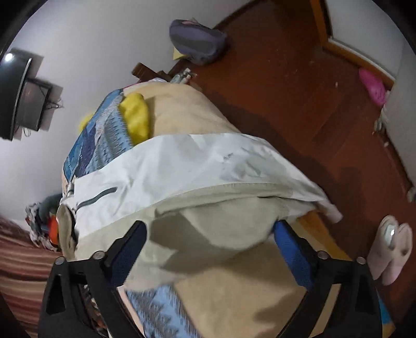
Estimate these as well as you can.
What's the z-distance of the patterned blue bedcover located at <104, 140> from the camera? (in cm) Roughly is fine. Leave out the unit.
28
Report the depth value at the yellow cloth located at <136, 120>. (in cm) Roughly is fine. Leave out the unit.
27
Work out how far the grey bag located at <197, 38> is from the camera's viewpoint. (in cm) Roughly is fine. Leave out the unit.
84
